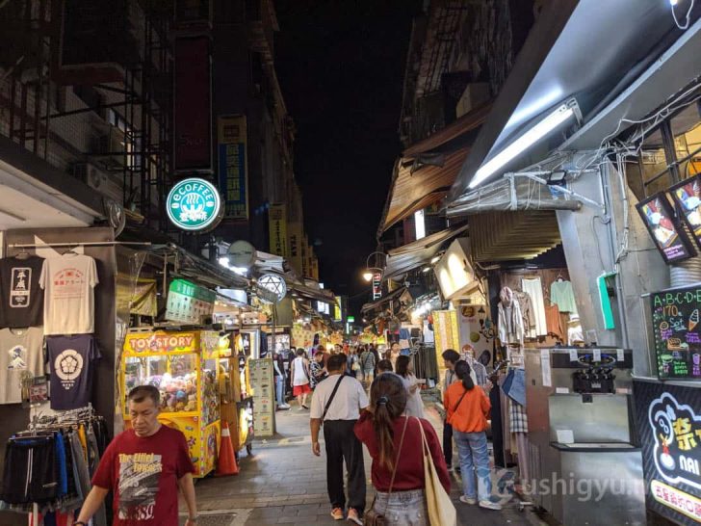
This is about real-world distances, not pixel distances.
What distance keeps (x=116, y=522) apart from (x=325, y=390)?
310cm

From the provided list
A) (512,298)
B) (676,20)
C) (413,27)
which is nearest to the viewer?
(676,20)

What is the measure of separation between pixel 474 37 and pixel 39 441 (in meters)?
14.9

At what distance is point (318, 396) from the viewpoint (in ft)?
20.8

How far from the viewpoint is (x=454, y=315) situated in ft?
44.8

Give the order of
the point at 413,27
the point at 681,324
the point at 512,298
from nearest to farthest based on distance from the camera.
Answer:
the point at 681,324, the point at 512,298, the point at 413,27

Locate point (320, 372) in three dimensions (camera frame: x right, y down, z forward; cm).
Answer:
(-109, 391, 1809)

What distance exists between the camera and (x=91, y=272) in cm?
575

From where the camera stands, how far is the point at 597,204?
20.6ft

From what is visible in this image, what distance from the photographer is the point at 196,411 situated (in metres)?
8.12

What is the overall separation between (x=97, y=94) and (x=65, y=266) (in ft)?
30.8

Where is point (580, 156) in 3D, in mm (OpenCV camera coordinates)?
(2881, -1335, 6340)

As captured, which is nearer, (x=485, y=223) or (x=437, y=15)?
(x=485, y=223)

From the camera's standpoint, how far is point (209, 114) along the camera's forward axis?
38.4 ft

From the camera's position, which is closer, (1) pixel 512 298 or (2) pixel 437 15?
(1) pixel 512 298

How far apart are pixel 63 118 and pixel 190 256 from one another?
557cm

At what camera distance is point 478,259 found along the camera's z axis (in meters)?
11.2

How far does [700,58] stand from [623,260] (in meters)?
2.45

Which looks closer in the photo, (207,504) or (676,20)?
(676,20)

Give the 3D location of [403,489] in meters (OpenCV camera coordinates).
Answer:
(0.36, 1.55, 3.45)

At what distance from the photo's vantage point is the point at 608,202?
20.5 feet

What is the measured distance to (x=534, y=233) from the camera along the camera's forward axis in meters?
8.74

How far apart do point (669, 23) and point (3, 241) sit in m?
7.33
